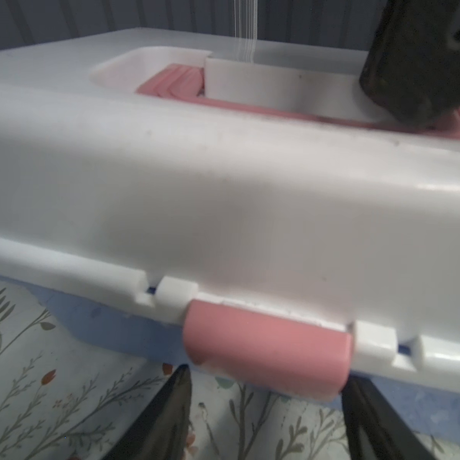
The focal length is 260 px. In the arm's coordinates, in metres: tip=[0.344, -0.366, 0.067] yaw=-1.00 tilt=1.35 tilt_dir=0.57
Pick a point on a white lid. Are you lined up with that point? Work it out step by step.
White lid: pixel (256, 199)
Going straight down, the gripper lands at: (264, 379)
Offset right in the image: about -0.003 m
Offset up in the image: about 0.010 m
Image right, in the arm's axes = (cos(yaw), sin(yaw)) = (cos(-1.00), sin(-1.00)) = (0.540, -0.841)
Image up, in the arm's axes = (-sin(yaw), cos(yaw)) = (0.841, 0.540)
Move = offset right * image right + offset up * image up = -0.003 * (0.540, -0.841) + 0.010 * (0.841, 0.540) = (0.007, 0.008) m
Target = tip + move = (0.344, -0.366) + (0.007, 0.008) = (0.351, -0.358) m
Length of the move = sqrt(0.007^2 + 0.008^2) = 0.011 m
Lined up (within 0.02 m)? 0.011 < 0.02, so yes
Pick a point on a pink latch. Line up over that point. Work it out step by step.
Pink latch: pixel (268, 354)
Going straight down, the gripper lands at: (264, 379)
Offset right in the image: about 0.001 m
Offset up in the image: about -0.006 m (as if seen from straight overhead; perspective puts the point's pixel above the landing spot)
Image right, in the arm's axes = (cos(yaw), sin(yaw)) = (cos(-1.00), sin(-1.00)) = (0.540, -0.841)
Image up, in the arm's axes = (-sin(yaw), cos(yaw)) = (0.841, 0.540)
Move = offset right * image right + offset up * image up = 0.001 * (0.540, -0.841) + (-0.006) * (0.841, 0.540) = (-0.005, -0.004) m
Target = tip + move = (0.344, -0.366) + (-0.005, -0.004) = (0.339, -0.370) m
Length of the move = sqrt((-0.005)^2 + (-0.004)^2) = 0.006 m
Already lined up (within 0.02 m)? 0.006 < 0.02, so yes
